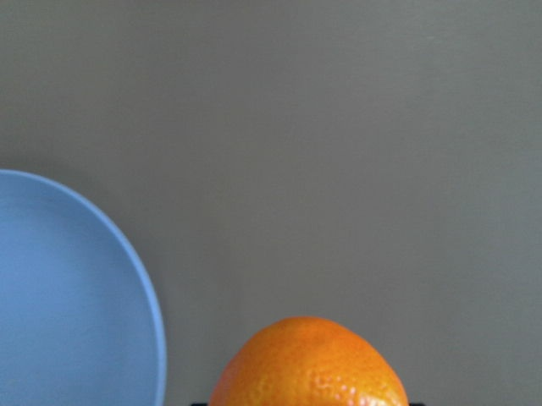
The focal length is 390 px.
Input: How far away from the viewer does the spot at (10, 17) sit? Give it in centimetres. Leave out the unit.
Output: 29.0
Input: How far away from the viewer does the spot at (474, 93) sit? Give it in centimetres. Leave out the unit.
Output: 24.5
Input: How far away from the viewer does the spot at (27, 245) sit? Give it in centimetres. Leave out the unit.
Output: 26.3
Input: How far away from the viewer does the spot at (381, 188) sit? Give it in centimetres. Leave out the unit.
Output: 24.5
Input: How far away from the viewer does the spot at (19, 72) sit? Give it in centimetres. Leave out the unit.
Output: 28.4
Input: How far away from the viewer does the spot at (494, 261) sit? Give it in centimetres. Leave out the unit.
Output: 23.4
